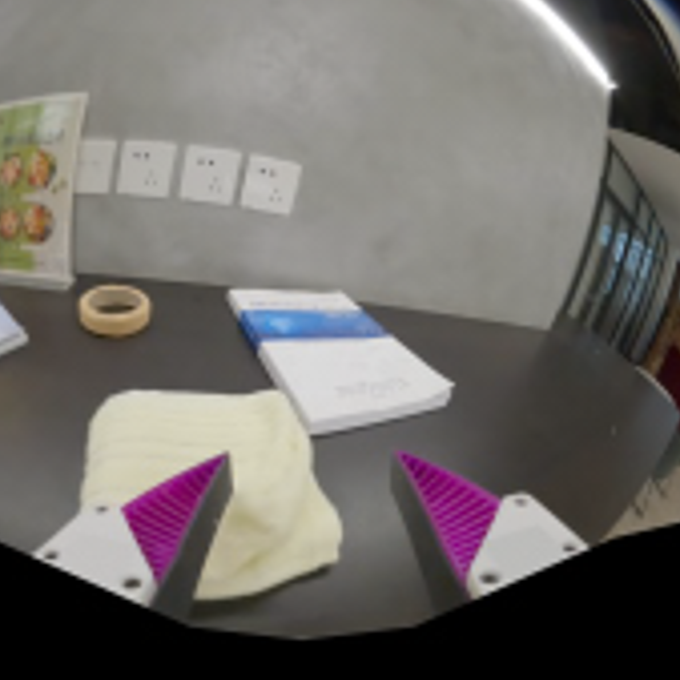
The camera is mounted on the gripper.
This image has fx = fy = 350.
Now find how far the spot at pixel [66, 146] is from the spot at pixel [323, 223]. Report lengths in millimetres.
451 millimetres

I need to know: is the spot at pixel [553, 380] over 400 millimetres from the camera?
yes

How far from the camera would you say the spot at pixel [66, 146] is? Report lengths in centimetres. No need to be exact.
32 centimetres

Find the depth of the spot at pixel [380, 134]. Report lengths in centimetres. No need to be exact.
54 centimetres

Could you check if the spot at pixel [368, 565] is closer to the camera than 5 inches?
no

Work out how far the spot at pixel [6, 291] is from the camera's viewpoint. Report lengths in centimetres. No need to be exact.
35 centimetres

